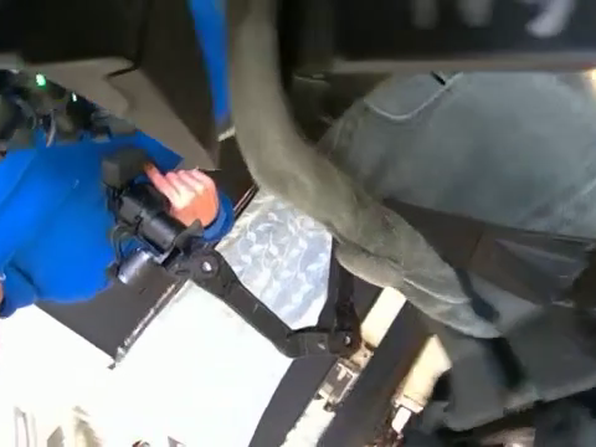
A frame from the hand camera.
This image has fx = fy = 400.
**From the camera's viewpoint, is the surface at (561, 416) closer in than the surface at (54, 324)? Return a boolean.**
True

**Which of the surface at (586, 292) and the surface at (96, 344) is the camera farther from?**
The surface at (96, 344)

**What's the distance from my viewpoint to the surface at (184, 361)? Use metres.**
2.19 m

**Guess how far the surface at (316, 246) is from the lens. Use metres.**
2.75 m

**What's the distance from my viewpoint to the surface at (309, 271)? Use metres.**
2.71 m

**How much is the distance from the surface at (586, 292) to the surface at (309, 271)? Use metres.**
2.59 m

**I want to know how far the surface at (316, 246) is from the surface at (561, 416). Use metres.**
2.60 m

